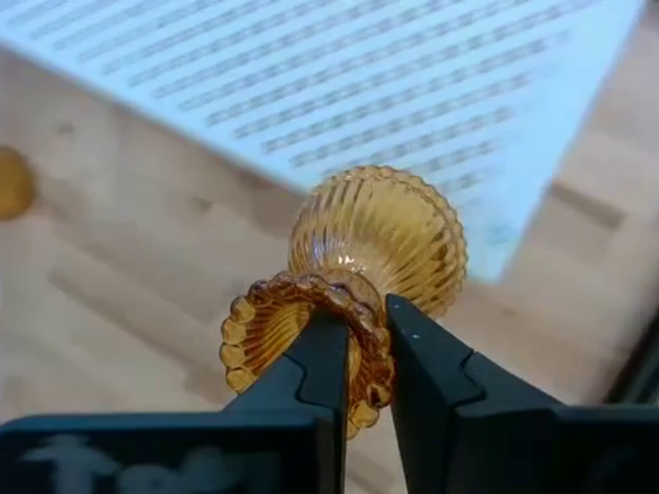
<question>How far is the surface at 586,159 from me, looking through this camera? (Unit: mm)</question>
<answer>313mm</answer>
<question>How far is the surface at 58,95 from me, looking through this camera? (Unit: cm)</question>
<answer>39.6cm</answer>
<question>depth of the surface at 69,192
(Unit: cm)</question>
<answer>39.4cm</answer>
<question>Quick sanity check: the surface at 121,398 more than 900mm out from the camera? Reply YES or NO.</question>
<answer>NO</answer>
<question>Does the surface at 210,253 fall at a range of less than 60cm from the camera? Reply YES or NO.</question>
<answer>YES</answer>
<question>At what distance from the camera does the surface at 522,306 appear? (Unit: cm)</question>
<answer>32.1cm</answer>
